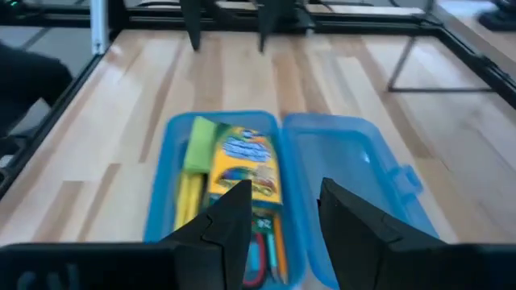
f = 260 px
Input: How far apart are the jaw tips and the yellow-green crayon box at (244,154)? Use centimeters. Tell me briefly.
Output: About 16.8 centimetres from the yellow-green crayon box.
